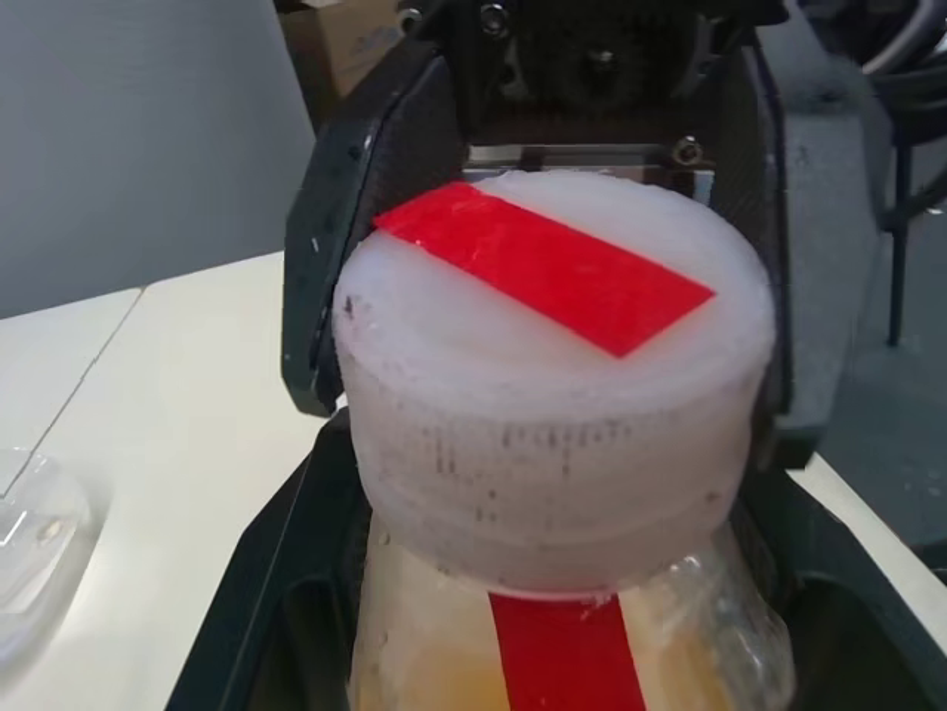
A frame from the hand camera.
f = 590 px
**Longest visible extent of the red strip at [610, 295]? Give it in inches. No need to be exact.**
1 inch.

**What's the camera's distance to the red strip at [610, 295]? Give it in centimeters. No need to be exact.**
6 centimeters.

